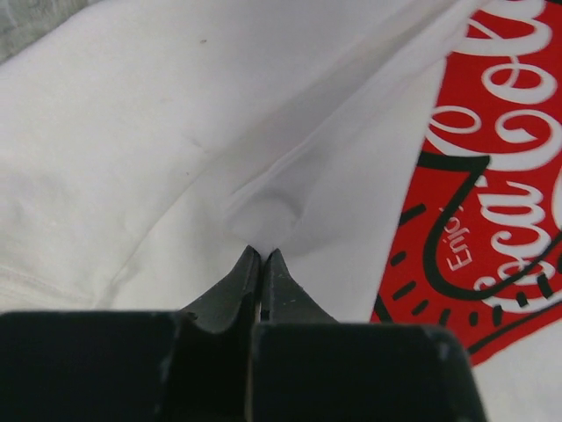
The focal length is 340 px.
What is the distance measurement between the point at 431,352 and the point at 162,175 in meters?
0.135

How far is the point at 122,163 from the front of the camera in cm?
14.3

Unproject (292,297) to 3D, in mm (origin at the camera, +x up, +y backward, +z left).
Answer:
(-22, -90, -3)

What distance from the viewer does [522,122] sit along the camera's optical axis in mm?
168

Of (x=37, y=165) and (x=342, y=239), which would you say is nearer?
(x=37, y=165)

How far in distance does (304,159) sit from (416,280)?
0.325ft

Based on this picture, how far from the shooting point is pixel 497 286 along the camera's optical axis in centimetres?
20.6

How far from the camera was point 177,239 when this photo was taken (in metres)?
0.159

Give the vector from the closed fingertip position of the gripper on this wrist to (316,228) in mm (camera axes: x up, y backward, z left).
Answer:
(10, -18, -24)

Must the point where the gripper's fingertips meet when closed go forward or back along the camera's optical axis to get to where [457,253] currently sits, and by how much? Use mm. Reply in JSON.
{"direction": "forward", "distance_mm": 42}

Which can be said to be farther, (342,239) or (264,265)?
(342,239)

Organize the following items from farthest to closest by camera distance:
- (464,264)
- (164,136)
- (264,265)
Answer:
1. (464,264)
2. (164,136)
3. (264,265)

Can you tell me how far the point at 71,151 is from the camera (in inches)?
5.46

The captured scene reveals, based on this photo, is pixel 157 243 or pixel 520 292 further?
pixel 520 292

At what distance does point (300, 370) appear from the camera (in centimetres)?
3.1

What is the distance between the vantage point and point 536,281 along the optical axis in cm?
21.1

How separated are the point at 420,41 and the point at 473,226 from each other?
0.336ft

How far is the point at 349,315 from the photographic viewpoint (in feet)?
0.615

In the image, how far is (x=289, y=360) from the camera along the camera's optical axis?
0.031 meters

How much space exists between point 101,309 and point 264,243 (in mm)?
86

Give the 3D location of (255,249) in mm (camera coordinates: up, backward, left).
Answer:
(-15, -141, 10)

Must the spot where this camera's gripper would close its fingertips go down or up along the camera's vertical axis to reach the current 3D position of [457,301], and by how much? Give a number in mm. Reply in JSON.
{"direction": "down", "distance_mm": 35}

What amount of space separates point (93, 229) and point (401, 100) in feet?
0.486

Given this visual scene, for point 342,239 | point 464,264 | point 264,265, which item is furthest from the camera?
point 464,264

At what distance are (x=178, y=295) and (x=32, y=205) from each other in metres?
0.075

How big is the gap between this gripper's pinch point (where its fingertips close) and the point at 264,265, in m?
0.029

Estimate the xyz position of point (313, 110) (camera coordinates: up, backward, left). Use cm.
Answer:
(4.4, -14.6, -1.4)
